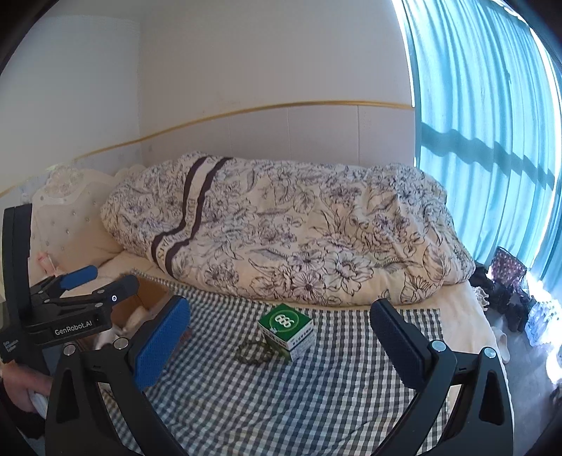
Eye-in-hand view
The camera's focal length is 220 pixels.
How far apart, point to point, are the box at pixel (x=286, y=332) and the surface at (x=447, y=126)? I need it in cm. 138.2 cm.
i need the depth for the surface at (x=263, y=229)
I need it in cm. 73.2 cm.
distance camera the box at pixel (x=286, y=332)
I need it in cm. 38.8 cm.
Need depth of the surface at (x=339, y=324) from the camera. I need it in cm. 46.3 cm.
